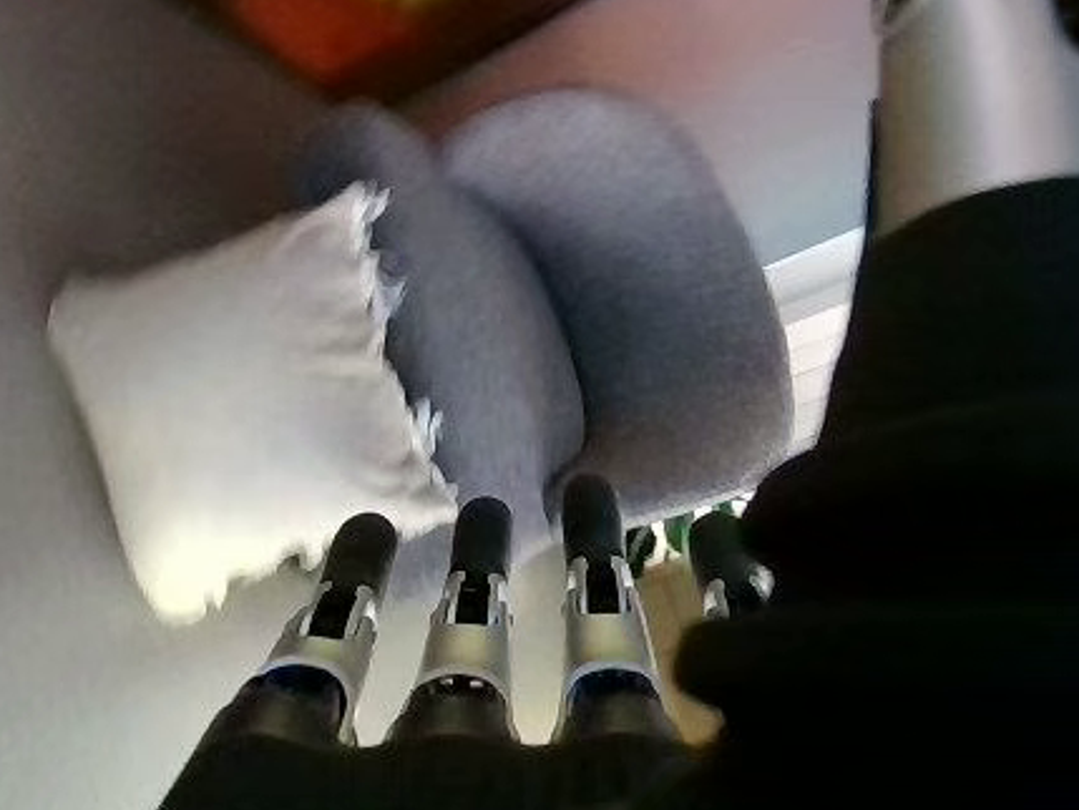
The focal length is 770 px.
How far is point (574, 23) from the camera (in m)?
1.753
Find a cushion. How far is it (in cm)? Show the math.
Location: (232, 398)
Opposite edges: (98, 463), (392, 365)
Size in pixels = √((392 - 98)² + (463 - 365)²) = 310 px
True size ≈ 34.8 cm
Distance = focal length · true size / size in pixels = 770 · 34.8 / 310 = 86.4 cm
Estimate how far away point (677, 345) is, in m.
1.419
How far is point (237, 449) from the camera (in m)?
0.822
